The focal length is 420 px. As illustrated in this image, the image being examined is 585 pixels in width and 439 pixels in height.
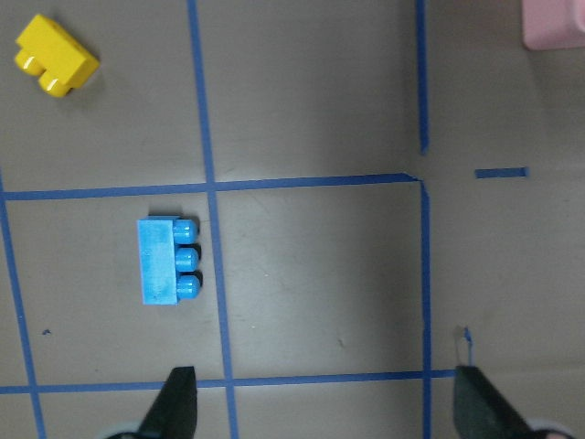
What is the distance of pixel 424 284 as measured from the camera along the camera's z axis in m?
0.495

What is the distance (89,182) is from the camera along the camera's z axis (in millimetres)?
477

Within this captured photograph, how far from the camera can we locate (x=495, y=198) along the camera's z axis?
479 millimetres

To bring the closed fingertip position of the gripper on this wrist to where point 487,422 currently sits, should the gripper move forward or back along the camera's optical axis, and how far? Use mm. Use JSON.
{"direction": "back", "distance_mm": 41}

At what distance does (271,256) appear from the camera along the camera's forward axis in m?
0.491

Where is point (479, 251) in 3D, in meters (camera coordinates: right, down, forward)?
(0.213, 0.034, 0.488)

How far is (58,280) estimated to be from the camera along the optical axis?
1.628 ft

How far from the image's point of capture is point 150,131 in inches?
18.41

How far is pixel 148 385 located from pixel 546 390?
0.486 metres

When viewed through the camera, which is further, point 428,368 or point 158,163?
point 428,368

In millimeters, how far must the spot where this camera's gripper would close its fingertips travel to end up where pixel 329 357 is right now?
367

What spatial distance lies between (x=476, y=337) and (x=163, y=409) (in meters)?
0.472

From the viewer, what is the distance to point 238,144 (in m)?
0.470

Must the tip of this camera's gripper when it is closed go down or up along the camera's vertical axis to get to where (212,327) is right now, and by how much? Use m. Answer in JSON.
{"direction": "down", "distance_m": 0.069}

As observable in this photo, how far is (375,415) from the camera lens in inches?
20.55

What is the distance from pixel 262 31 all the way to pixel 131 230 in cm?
26.5

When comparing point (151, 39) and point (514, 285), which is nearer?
point (151, 39)

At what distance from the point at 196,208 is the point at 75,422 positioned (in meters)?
0.313

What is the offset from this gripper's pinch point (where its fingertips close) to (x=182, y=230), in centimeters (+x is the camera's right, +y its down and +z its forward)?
(-13.4, -4.7, 29.9)

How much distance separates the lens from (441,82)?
1.505 feet

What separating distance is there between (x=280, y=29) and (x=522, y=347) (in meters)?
0.460

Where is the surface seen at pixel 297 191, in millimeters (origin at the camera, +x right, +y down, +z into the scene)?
(3, -34, 478)

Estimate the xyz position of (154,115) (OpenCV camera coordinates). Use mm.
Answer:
(-154, -116, 465)

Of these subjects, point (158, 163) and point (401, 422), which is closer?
point (158, 163)

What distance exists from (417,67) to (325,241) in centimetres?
21.5
